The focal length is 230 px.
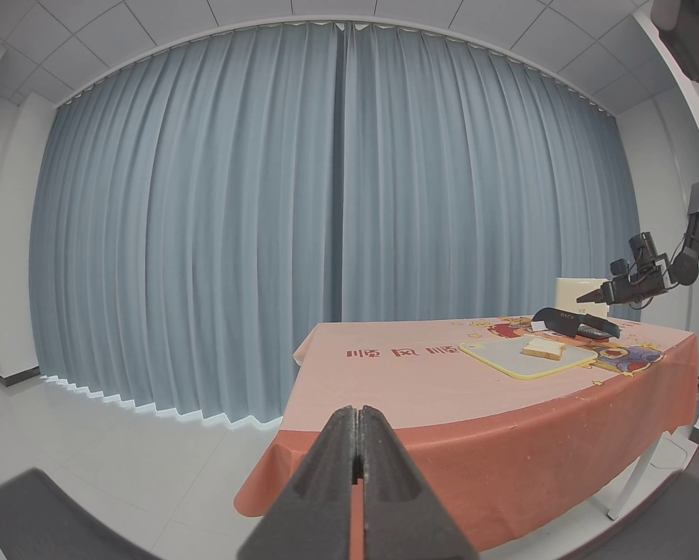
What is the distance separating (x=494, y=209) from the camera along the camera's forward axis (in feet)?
4.348

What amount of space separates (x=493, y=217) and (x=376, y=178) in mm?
781

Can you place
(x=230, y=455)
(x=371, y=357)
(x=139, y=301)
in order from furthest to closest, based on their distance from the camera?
(x=139, y=301)
(x=230, y=455)
(x=371, y=357)

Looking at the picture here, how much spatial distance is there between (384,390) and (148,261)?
1595mm

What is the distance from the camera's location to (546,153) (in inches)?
52.41

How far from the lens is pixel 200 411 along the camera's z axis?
128.0cm

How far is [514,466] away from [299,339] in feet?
3.857

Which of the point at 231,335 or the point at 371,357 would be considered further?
the point at 231,335

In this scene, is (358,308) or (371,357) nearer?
(371,357)

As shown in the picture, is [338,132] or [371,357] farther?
[338,132]

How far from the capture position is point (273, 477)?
0.158 m

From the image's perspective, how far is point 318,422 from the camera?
0.734 ft

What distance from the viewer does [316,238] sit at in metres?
1.232

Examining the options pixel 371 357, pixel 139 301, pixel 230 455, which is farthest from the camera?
pixel 139 301

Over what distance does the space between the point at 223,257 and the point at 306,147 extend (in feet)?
2.547

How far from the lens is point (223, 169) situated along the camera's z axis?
119.7 cm

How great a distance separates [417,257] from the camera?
49.85 inches

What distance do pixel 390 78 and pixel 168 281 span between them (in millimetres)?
1939

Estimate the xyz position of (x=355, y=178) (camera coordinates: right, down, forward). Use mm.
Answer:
(35, -562, 1245)

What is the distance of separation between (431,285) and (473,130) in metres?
1.103

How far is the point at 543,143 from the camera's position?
1329 millimetres

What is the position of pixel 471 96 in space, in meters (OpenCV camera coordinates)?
(0.864, -1.323, 1.310)

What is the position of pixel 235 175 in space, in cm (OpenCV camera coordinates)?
(-66.3, -61.6, 122.2)
